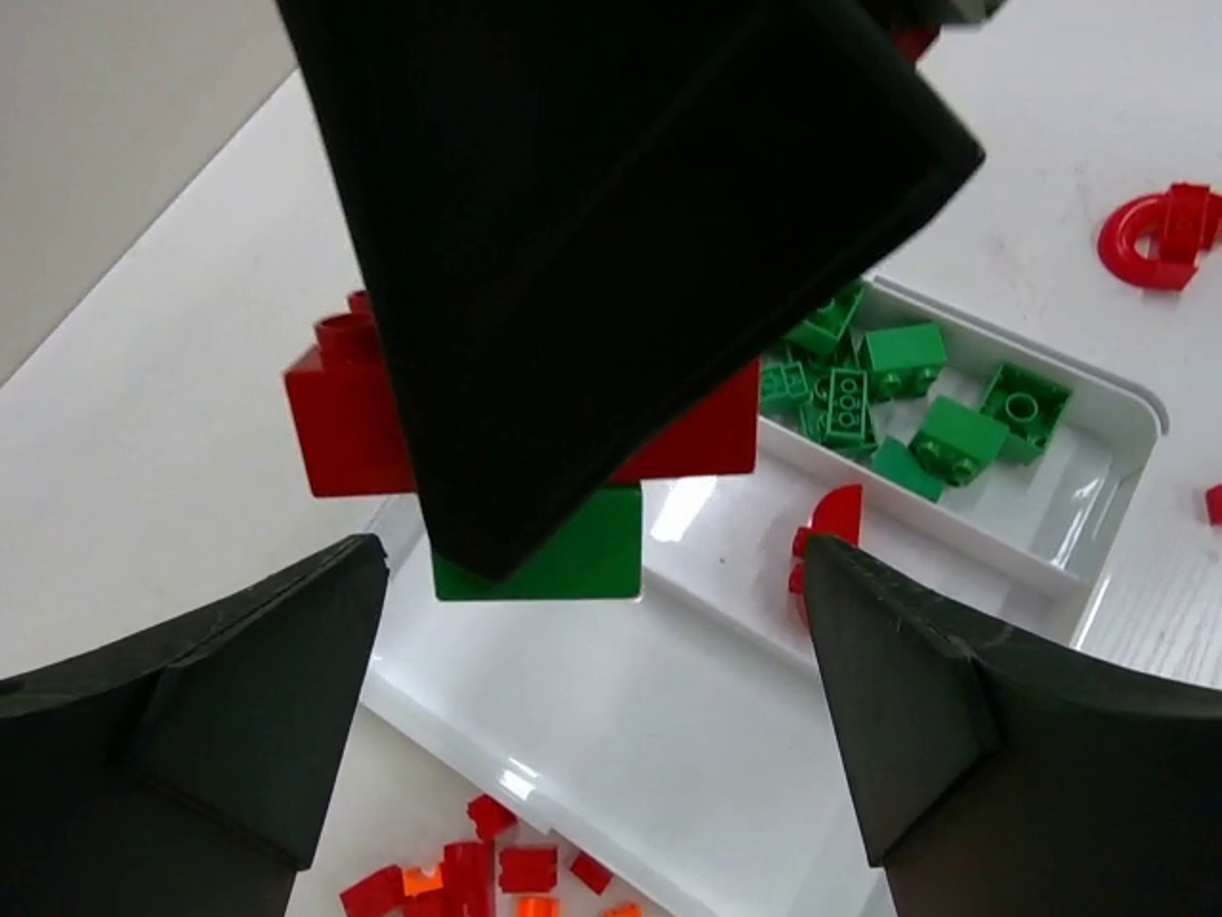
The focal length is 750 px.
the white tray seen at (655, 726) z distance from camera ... 31.5 cm
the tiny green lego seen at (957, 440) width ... 3.0 cm
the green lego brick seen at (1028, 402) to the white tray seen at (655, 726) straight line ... 21.2 cm
